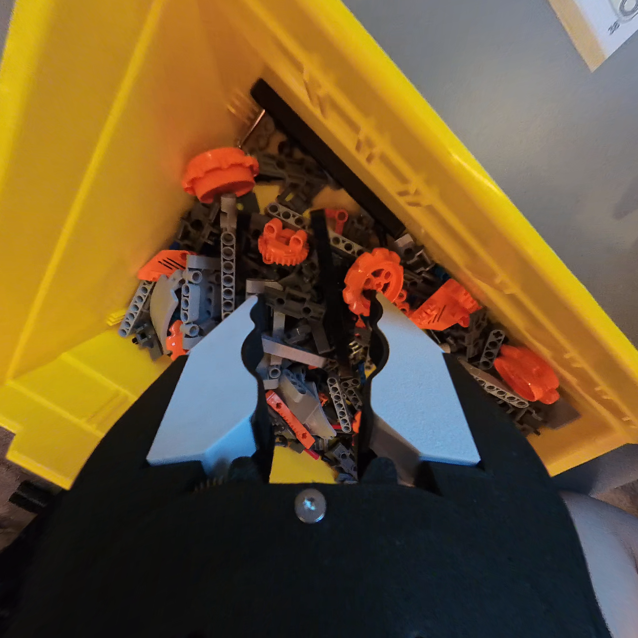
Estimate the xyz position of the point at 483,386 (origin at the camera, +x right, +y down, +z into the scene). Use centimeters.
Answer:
(10.8, 4.4, 17.6)

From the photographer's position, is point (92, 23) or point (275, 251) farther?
point (275, 251)

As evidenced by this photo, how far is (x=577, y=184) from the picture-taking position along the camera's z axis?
0.148m

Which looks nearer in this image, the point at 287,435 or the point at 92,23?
the point at 92,23

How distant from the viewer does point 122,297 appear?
0.574 ft

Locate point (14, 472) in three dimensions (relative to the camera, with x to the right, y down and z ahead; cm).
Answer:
(-175.2, 88.1, 154.1)

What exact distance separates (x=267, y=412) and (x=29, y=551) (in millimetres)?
1285

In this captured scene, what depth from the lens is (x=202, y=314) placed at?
0.166 metres

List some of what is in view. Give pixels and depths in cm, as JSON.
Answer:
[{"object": "orange toothed wheel", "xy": [374, 279], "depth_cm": 14.0}, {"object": "yellow bin", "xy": [103, 145], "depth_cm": 9.1}]

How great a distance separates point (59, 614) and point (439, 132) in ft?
0.365

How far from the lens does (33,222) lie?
0.091 meters

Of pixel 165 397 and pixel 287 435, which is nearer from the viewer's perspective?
pixel 165 397

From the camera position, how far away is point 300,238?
0.147 meters

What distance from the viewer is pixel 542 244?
2.72 inches

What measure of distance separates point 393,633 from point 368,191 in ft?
0.500

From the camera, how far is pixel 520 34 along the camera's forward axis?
12.5 centimetres

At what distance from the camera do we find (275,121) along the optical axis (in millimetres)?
137

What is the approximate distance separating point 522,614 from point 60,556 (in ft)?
0.247
